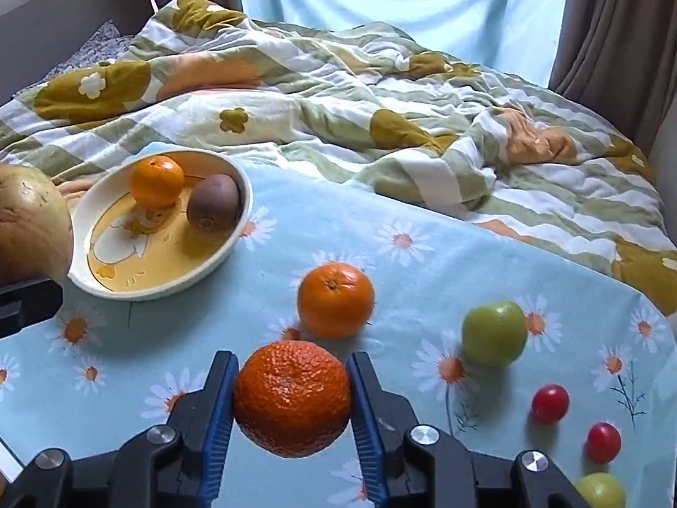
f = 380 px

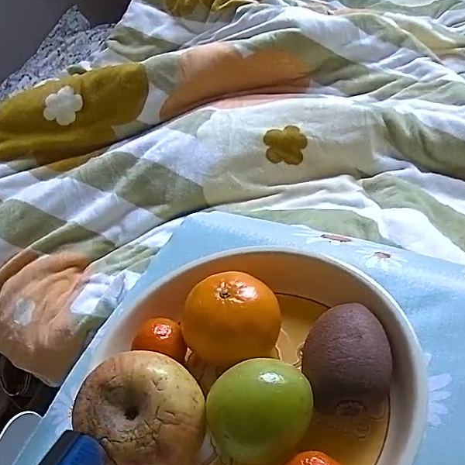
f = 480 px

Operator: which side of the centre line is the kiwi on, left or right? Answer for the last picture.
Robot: Right.
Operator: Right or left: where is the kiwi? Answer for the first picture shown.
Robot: Left.
